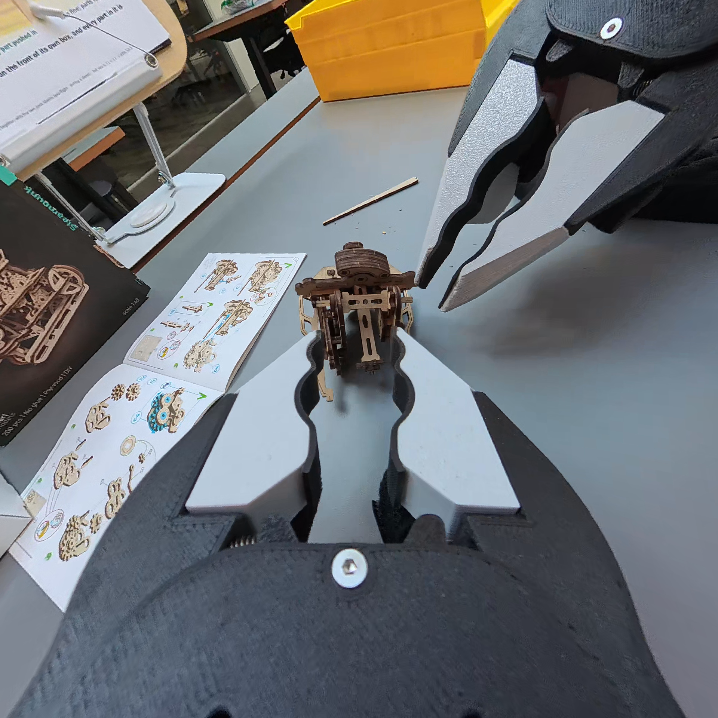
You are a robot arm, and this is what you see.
In this photo, of the spot at (222, 90) and the spot at (157, 34), the more distant one is the spot at (222, 90).
In the depth comparison of the spot at (533, 234) and the spot at (531, 410), the closer one is the spot at (533, 234).
The depth of the spot at (541, 359) is 17.3 cm.
The real-world distance between the spot at (479, 358) and the spot at (157, 34) is approximately 50.3 cm.
The spot at (531, 410) lies at a distance from the spot at (533, 234) of about 8.9 cm.
The spot at (479, 358) is at a depth of 18.5 cm.
The distance from the camera to the spot at (385, 367) is 20.2 cm.
